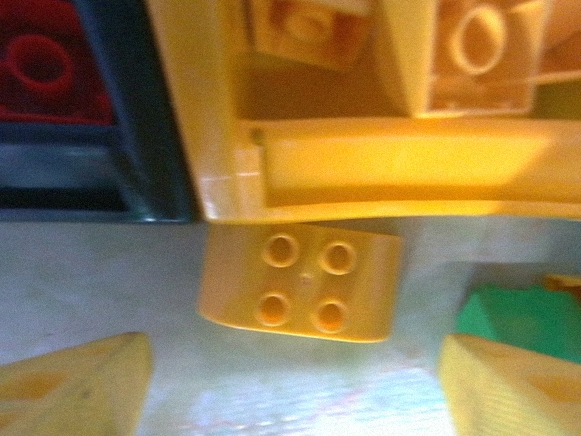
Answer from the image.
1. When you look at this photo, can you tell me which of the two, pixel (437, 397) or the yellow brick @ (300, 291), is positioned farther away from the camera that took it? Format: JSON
{"result": "pixel (437, 397)"}
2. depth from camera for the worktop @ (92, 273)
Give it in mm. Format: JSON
{"result_mm": 117}
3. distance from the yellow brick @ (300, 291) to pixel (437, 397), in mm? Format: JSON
{"result_mm": 67}
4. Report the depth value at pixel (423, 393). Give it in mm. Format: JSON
{"result_mm": 121}
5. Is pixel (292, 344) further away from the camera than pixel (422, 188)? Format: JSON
{"result": true}
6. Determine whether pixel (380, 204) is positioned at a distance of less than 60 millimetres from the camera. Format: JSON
{"result": false}
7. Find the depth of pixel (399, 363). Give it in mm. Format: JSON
{"result_mm": 121}
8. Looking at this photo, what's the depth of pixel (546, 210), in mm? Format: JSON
{"result_mm": 89}
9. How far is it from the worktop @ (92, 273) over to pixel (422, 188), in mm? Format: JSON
{"result_mm": 106}
